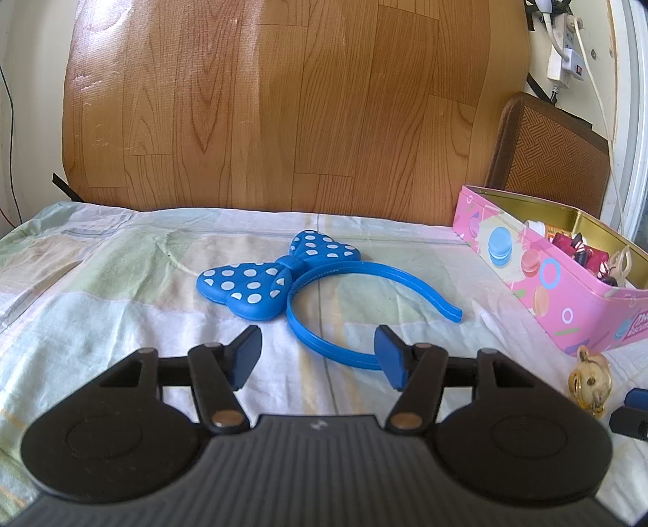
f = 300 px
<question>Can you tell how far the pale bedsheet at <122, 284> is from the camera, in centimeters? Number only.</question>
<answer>22.9</answer>
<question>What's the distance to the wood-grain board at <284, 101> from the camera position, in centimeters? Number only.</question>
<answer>35.8</answer>
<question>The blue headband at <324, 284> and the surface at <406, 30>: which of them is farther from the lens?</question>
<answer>surface at <406, 30></answer>
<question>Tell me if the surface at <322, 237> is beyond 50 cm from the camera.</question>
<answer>no</answer>
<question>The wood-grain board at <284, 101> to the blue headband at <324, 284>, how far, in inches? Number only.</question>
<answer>9.9</answer>
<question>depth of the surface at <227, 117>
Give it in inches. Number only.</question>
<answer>14.3</answer>
